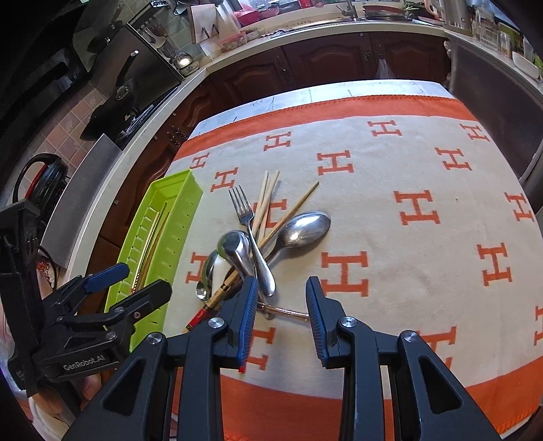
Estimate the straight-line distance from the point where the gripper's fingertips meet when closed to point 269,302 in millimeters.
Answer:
80

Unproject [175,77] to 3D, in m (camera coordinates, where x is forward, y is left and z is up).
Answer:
(0.632, 0.458, 0.677)

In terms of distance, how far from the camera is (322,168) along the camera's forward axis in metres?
0.261

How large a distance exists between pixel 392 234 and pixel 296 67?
0.847 metres

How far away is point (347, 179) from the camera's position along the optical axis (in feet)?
0.785

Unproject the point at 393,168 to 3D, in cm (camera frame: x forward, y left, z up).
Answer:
(22.4, -14.1, 8.1)

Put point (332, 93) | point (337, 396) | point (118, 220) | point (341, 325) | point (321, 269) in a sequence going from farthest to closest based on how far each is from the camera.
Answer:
1. point (118, 220)
2. point (332, 93)
3. point (321, 269)
4. point (337, 396)
5. point (341, 325)

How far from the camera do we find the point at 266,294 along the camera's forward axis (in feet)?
0.614

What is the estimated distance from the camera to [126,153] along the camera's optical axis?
395 mm

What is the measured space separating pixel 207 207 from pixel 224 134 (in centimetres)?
20.2

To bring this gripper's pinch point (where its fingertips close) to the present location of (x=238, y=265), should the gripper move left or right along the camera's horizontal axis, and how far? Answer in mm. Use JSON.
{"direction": "left", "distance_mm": 45}

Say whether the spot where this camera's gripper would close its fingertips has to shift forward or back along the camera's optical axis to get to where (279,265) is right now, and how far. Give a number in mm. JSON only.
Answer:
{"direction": "forward", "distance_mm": 89}

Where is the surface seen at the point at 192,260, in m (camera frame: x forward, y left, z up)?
(0.264, 0.120, -0.037)

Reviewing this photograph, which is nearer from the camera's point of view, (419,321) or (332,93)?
(419,321)

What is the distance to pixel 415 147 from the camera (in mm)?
226

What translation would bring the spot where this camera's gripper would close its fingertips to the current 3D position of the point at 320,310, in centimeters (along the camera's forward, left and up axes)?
(-3.8, -1.7, 0.0)

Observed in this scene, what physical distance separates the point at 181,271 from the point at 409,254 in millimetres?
280

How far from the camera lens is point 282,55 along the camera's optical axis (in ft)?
2.035

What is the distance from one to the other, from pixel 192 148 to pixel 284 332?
0.440 metres

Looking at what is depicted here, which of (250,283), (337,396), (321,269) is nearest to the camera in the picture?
(250,283)

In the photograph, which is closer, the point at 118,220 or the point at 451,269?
the point at 451,269

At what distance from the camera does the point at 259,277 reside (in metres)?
0.199

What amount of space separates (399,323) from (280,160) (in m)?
0.259

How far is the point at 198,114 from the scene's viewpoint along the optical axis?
68.5 cm

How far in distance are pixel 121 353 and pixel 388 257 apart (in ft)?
0.729

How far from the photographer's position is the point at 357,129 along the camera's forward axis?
0.277m

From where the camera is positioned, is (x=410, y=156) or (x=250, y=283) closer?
(x=250, y=283)
